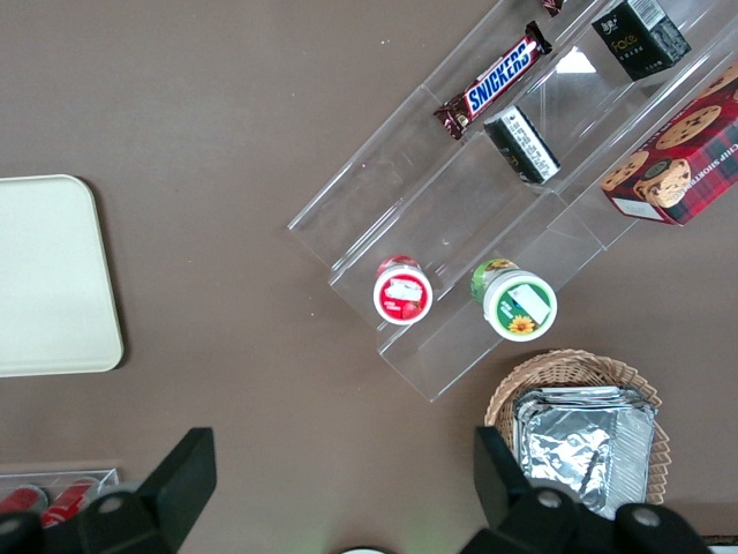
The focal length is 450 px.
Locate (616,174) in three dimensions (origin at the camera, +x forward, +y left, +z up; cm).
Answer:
(39.2, -21.5, 9.2)

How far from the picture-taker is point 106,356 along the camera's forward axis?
612 mm

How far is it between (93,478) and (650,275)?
831mm

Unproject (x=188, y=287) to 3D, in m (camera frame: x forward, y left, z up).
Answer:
(0.591, 0.248, -0.013)

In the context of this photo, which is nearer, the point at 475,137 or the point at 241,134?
the point at 475,137

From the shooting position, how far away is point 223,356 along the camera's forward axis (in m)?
0.61

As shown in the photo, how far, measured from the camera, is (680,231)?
56.4cm

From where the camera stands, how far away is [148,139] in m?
0.55

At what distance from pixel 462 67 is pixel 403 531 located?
65.5cm

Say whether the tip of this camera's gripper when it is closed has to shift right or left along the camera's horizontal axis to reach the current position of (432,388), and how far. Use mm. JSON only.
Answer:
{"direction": "right", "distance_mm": 69}

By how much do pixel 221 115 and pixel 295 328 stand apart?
0.935 ft

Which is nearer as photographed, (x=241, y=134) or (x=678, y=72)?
(x=678, y=72)

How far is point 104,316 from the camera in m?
0.60

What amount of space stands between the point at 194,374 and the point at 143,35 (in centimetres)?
43.5

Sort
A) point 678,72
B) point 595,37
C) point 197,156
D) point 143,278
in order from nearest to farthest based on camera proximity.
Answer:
point 678,72
point 595,37
point 197,156
point 143,278

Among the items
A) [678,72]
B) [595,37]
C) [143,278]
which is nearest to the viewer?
[678,72]

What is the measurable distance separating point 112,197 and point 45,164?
0.297 ft

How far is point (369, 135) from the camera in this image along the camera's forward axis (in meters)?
0.54

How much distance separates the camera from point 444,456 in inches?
25.25

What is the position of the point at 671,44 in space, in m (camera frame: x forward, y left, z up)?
(0.384, -0.260, 0.204)

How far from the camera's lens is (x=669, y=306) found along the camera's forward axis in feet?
1.92

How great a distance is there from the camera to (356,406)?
626 millimetres

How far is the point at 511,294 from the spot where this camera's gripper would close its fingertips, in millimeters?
228

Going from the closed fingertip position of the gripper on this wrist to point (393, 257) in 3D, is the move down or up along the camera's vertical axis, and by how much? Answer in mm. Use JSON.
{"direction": "up", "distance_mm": 75}

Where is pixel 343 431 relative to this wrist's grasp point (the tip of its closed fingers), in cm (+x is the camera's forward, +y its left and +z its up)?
(48.0, 3.5, -16.6)

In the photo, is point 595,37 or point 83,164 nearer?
point 595,37

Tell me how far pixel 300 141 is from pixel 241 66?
110 millimetres
